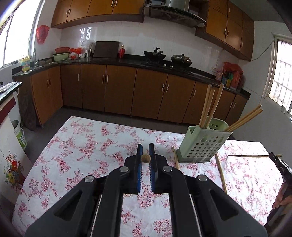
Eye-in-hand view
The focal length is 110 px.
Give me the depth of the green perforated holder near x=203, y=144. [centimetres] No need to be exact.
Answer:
Around 28 centimetres.
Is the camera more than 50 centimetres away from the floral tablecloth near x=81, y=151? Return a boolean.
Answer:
False
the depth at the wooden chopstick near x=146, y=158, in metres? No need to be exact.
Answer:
Around 0.12 metres.
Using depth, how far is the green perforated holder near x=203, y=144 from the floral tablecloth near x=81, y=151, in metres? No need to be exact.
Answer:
Around 0.35 metres.
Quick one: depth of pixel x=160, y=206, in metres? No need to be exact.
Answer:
Around 0.20 metres.
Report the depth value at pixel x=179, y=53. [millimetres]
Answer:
Around 1602 millimetres.
